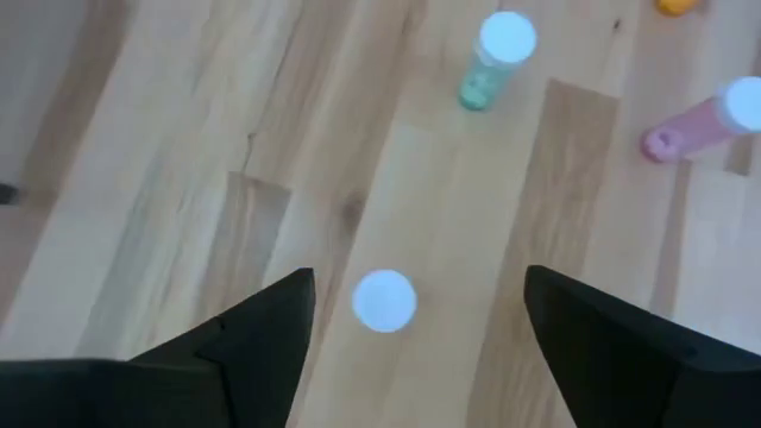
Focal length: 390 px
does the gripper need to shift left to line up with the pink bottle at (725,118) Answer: No.
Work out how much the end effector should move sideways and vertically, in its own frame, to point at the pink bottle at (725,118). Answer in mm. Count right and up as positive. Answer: (152, 38)
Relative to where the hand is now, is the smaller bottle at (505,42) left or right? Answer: right
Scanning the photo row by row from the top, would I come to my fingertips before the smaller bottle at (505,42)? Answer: No.
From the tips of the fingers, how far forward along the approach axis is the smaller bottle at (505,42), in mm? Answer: 99
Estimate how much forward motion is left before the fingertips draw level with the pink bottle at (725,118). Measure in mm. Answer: 91
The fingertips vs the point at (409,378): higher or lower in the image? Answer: Higher.
